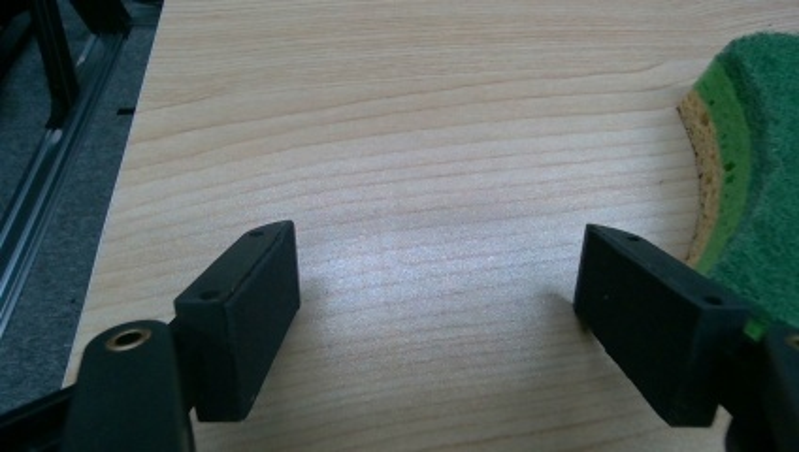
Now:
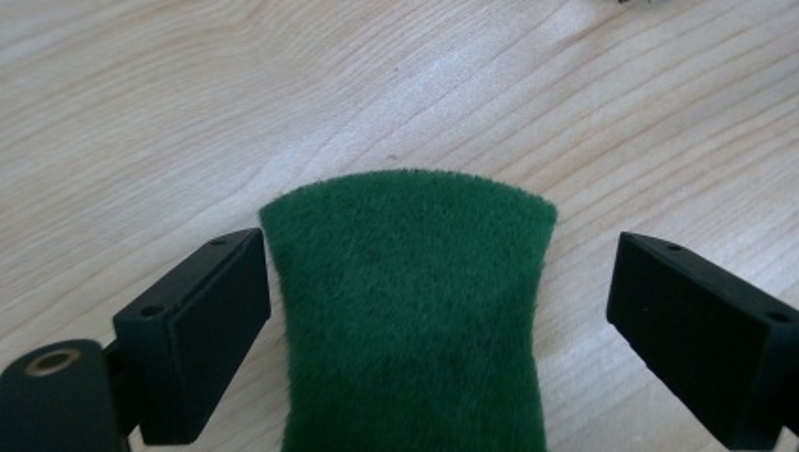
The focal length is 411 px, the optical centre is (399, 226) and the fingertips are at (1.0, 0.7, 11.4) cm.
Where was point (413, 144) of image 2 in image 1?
out of view
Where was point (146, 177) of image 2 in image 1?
[552, 41]
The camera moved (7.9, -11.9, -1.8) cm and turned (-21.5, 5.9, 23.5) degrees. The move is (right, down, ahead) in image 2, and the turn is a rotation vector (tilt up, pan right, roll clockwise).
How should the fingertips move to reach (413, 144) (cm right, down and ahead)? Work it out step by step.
Match in image 1: out of view, so can't triangulate
Depth by eye ≈ 13.5 cm
Right of the camera = (x - centre x) · depth / focal length = (413 - 399) · 13.5 / 411 = 0.5 cm
Down from the camera = (y - centre y) · depth / focal length = (144 - 226) · 13.5 / 411 = -2.7 cm
From the fingertips = (right, down, depth) - fingertips = (0.5, -2.7, 13.5) - (1.0, 0.7, 11.4) = (-0.5, -3.4, 2.1) cm
Between the fingers? no
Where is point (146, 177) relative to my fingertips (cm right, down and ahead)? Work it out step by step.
Match in image 1: (552, 41)
Lens distortion: small
Corrected for the turn = (552, 41) rotated by (21.5, -5.9, -23.5) degrees = (399, -241)
Shift in y = -241 - 177 = -418 px
Pixels from centre = -241 - 226 = -467 px
Depth = (focal length · move down - pixels from centre · move ahead) / shift = (411 · (-11.9) - (-467) · (-1.8)) / (-418) = (-4890.9 - 840.6) / (-418) = -5731.5 / (-418) = 13.7 cm
Right of the camera ≈ -8.6 cm
Down from the camera ≈ -1.6 cm
From the fingertips = (right, down, depth) - fingertips = (-8.6, -1.6, 13.7) - (1.0, 0.7, 11.4) = (-9.6, -2.3, 2.3) cm
Between the fingers? no
